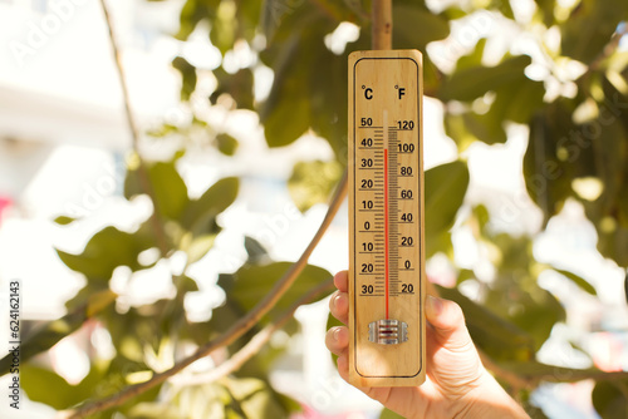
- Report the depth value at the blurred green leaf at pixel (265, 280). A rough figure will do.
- 0.74 meters
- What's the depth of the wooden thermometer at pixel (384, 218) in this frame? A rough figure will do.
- 0.53 meters
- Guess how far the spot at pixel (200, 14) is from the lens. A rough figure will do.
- 0.99 meters
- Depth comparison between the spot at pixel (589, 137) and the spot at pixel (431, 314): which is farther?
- the spot at pixel (589, 137)
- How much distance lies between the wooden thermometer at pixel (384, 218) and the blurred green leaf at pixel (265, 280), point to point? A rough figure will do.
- 0.23 meters
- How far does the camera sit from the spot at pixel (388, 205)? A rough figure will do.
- 0.53 meters
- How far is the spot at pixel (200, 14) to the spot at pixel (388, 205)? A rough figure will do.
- 0.54 meters
